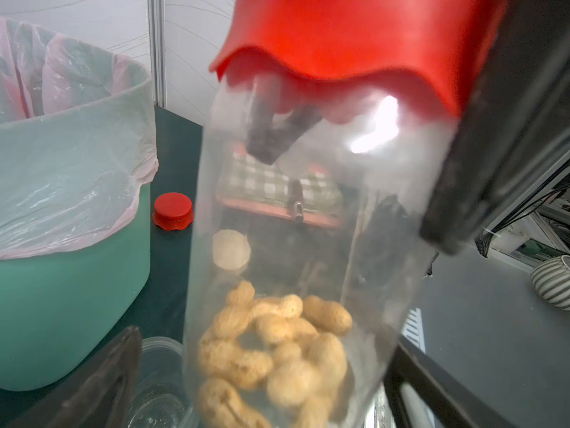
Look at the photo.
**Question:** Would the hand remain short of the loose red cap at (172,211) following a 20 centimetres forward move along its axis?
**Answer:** yes

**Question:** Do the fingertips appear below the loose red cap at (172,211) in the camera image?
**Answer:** yes

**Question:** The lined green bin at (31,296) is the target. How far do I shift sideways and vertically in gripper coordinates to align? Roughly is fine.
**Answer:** left by 16 centimetres, then down by 4 centimetres

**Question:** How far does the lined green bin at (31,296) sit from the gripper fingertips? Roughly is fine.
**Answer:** 17 centimetres

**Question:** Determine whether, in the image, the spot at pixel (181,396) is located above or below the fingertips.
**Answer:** below

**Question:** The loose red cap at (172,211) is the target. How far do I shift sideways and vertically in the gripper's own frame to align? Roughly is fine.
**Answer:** left by 15 centimetres, then down by 11 centimetres

